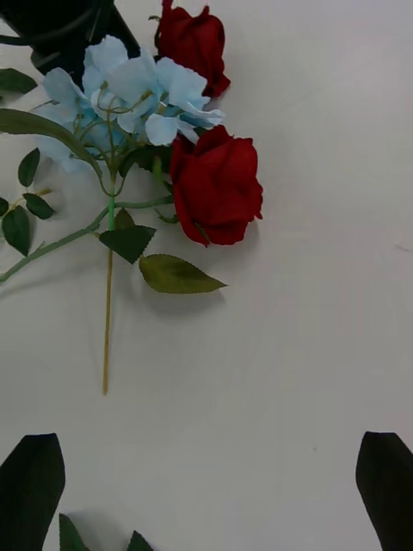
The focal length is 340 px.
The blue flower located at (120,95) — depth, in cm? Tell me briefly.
Close to 24.5 centimeters.

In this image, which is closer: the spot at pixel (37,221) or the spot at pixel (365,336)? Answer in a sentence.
Pretty sure it's the spot at pixel (365,336).

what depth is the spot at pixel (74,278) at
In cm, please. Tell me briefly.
About 32.0 centimeters.

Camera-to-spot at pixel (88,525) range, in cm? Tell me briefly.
Maybe 25.1 centimeters.

